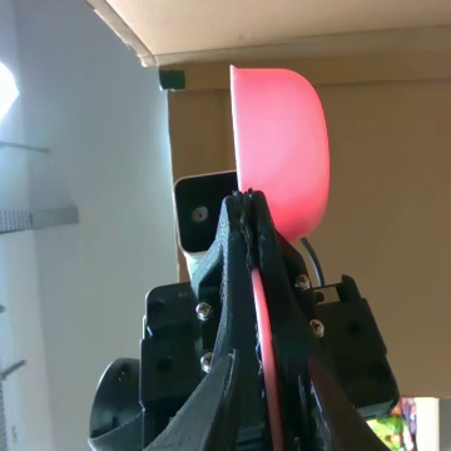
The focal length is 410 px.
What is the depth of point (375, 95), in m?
0.84
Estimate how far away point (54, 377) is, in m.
2.77
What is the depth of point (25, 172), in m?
2.65
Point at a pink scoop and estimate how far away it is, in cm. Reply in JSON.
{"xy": [278, 114], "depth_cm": 14.0}
